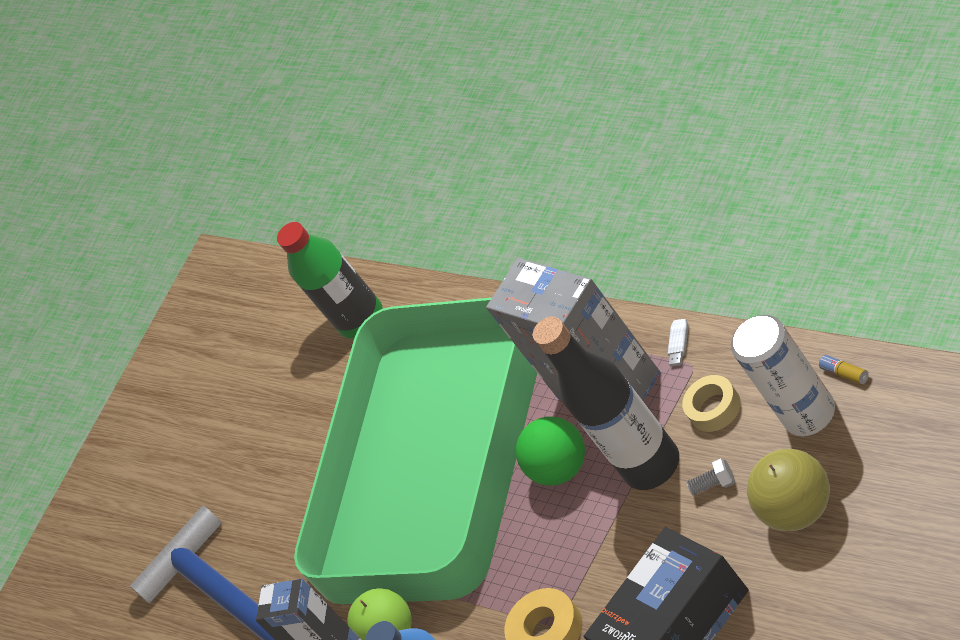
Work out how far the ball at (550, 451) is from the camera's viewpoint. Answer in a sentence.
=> It's about 3.19 meters away.
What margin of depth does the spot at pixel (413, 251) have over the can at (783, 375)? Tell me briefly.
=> Roughly 1.58 meters farther from the camera.
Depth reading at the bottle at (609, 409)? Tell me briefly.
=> Somewhere near 3.09 meters.
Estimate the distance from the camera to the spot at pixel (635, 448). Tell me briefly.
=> 3.14 meters.
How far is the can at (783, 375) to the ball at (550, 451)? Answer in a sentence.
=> The distance is about 0.26 meters.
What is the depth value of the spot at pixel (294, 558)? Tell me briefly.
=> Somewhere near 3.27 meters.
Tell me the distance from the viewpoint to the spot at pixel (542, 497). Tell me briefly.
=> 3.24 meters.
